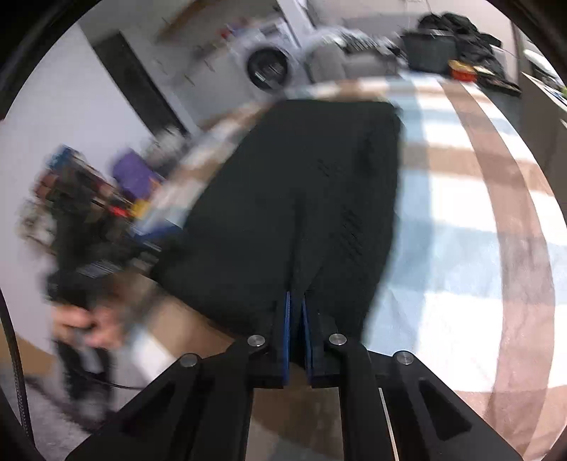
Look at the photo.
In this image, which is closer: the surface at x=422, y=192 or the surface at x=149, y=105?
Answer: The surface at x=422, y=192.
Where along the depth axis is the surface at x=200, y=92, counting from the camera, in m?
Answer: Approximately 2.047 m.
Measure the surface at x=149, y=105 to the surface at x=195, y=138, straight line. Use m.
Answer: Approximately 0.856 m.
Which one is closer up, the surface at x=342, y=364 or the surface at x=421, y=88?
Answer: The surface at x=342, y=364.
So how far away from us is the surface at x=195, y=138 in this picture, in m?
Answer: Approximately 2.463 m.
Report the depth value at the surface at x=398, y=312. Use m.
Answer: Approximately 0.137 m.
